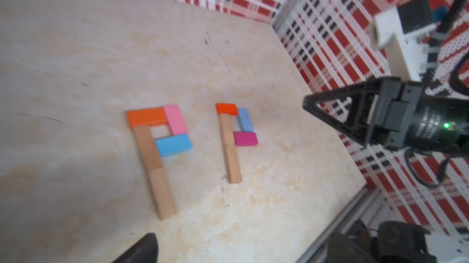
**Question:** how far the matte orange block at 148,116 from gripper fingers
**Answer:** 0.288 m

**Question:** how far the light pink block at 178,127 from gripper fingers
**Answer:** 0.276 m

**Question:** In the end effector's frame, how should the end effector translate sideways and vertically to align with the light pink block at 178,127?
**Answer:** left 0.121 m / down 0.036 m

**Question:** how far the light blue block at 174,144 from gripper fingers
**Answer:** 0.253 m

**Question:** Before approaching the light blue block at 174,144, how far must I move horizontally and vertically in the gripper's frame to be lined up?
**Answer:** left 0.120 m / down 0.055 m

